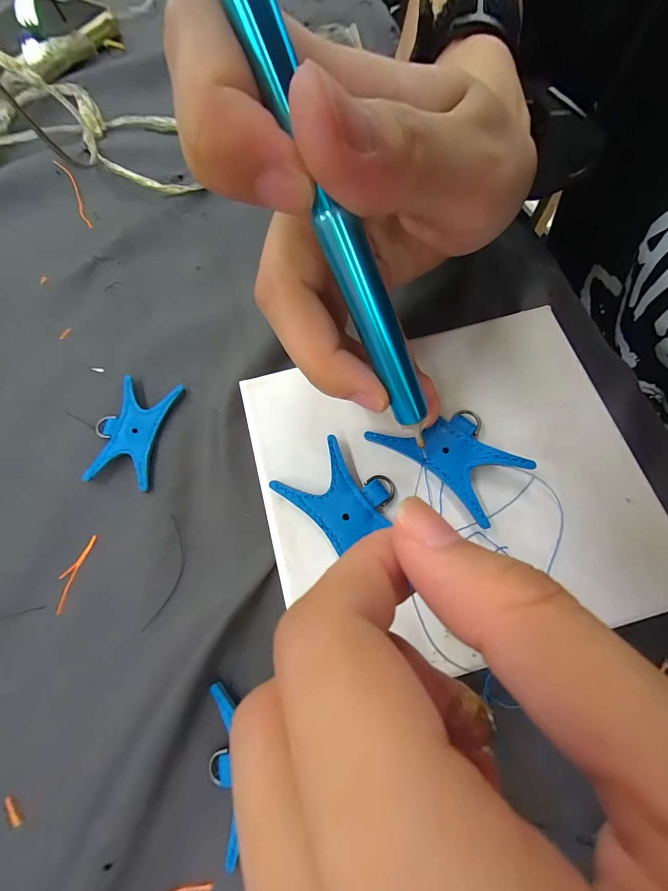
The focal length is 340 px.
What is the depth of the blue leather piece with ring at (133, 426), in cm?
15.4
